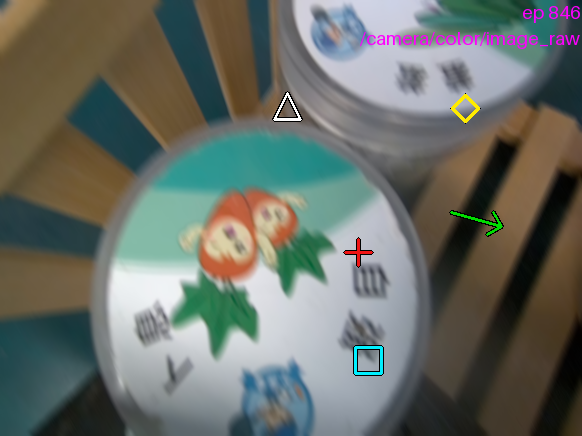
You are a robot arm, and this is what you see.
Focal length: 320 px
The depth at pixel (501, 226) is 0.180 m.
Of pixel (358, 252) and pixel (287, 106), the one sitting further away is pixel (287, 106).
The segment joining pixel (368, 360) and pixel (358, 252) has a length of 0.022 m.
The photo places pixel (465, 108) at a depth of 0.088 m.
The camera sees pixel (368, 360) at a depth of 0.075 m.
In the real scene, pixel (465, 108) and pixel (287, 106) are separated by 0.054 m, point to point.
